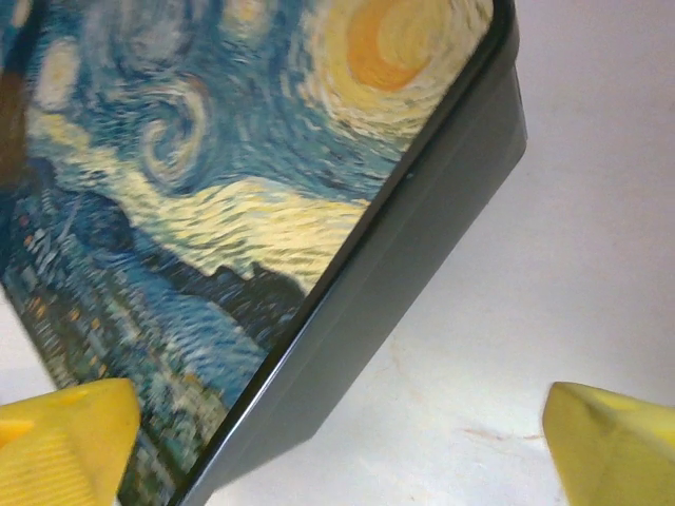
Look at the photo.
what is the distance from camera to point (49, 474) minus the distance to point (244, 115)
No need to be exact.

-5 cm

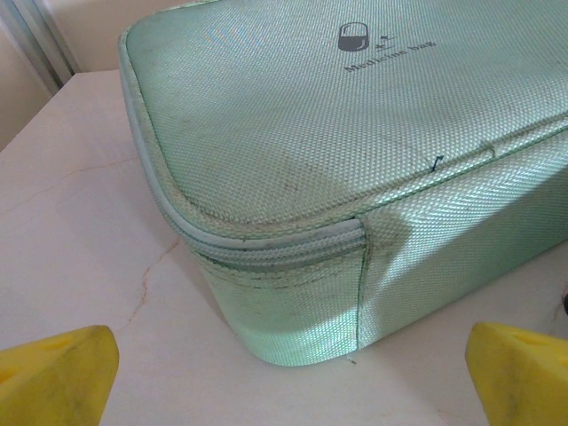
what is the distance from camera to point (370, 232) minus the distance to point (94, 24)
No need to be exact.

-29 cm

